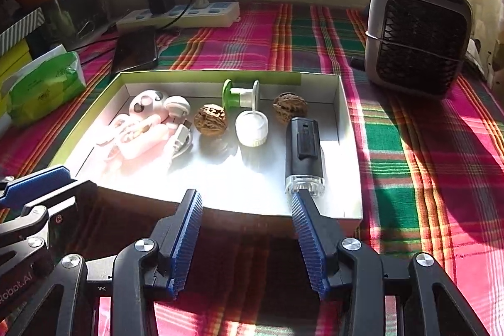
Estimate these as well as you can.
Q: Exceeds 62 mm in width: the small round white lid near (250,123)?
(A) Yes
(B) No
A: B
Q: Quick one: the power strip or the small round white lid near (250,123), which is farther out from the camera?
(A) the small round white lid
(B) the power strip
A: B
Q: How far does the camera sit from the small heater?
(A) 274 mm
(B) 192 mm
A: B
